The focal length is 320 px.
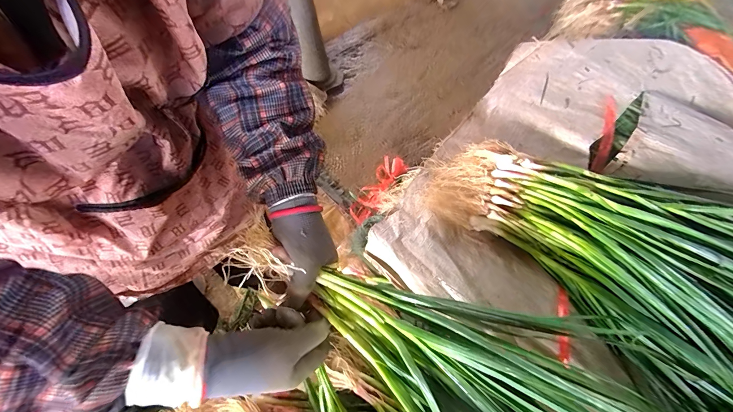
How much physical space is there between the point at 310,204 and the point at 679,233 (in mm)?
462

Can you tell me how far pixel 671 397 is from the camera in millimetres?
410

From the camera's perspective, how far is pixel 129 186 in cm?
37.1

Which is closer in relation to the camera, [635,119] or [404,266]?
[404,266]

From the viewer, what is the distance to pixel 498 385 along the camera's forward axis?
0.334 meters

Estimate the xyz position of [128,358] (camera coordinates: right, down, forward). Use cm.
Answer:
(-18.6, 11.9, 24.9)

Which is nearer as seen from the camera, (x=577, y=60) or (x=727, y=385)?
(x=727, y=385)

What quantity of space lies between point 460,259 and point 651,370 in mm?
275

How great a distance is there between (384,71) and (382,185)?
942 mm

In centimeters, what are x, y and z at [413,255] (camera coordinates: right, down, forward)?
(7.8, 8.2, 52.9)

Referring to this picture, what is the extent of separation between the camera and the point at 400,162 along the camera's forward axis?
4.688ft

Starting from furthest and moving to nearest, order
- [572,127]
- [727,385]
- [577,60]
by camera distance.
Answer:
[577,60], [572,127], [727,385]

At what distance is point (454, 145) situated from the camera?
0.661 metres

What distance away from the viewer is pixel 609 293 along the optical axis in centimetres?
43.9

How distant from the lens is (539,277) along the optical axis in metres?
0.483

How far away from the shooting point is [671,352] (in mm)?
412

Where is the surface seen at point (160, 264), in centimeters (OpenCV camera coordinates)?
(-33.3, 9.5, 51.6)

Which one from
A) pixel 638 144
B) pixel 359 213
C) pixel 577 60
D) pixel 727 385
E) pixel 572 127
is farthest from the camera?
pixel 359 213

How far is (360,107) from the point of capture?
1728mm

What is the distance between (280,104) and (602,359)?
1.726 ft

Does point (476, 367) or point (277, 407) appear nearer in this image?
point (476, 367)

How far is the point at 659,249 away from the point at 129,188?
25.98 inches

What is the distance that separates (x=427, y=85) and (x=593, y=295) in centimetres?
163.6
